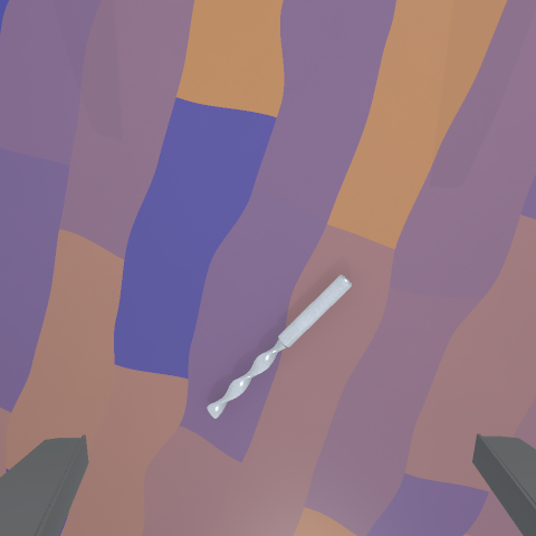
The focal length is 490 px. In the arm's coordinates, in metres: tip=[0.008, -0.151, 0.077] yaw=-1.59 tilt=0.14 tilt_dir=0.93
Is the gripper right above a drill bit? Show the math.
Drill bit: at (285, 341)
Spot straight below the gripper: (283, 360)
Gap right in the image: about 0.001 m
Gap up in the image: about 0.008 m
Image right, in the arm's axes = (cos(yaw), sin(yaw)) = (cos(-1.59), sin(-1.59)) = (-0.019, -1.000)
Image up, in the arm's axes = (-sin(yaw), cos(yaw)) = (1.000, -0.019)
Move = gap right * image right + gap up * image up = 0.001 * (-0.019, -1.000) + 0.008 * (1.000, -0.019) = (0.008, -0.001) m
Goal = tip + move = (0.008, -0.151) + (0.008, -0.001) = (0.016, -0.152) m
Distance to move = sqrt(0.008^2 + (-0.001)^2) = 0.008 m
Lined up (within 0.02 m)? 0.008 < 0.02, so yes
